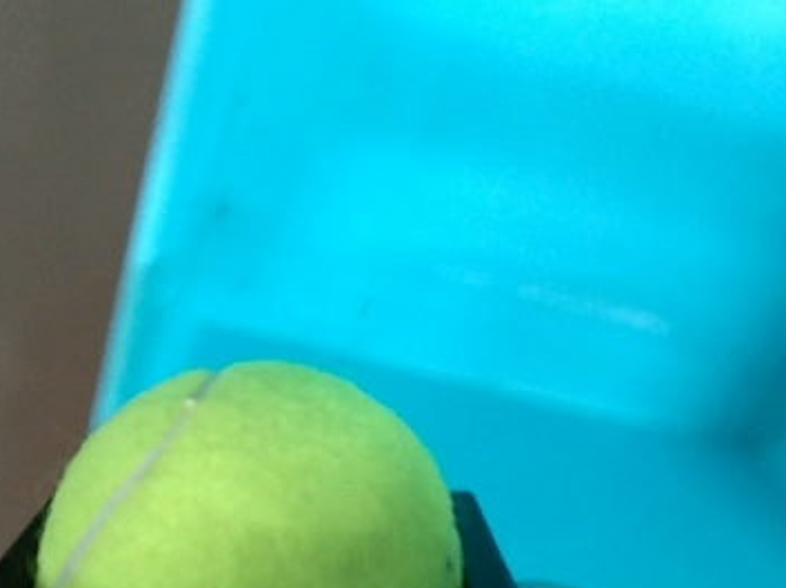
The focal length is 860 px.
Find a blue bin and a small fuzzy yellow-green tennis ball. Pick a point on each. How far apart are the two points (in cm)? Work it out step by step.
Blue bin: at (596, 125), depth ≈ 25.9 cm
Small fuzzy yellow-green tennis ball: at (249, 566), depth ≈ 10.8 cm
Difference across the image ≈ 11.6 cm
Depth difference = 25.9 - 10.8 = 15.1 cm
Straight-line distance = sqrt(difference across the image^2 + depth difference^2) = sqrt(11.6^2 + 15.1^2) = 19.0 cm
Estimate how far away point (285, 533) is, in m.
0.111
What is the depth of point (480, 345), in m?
0.292
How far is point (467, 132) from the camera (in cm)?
25.9
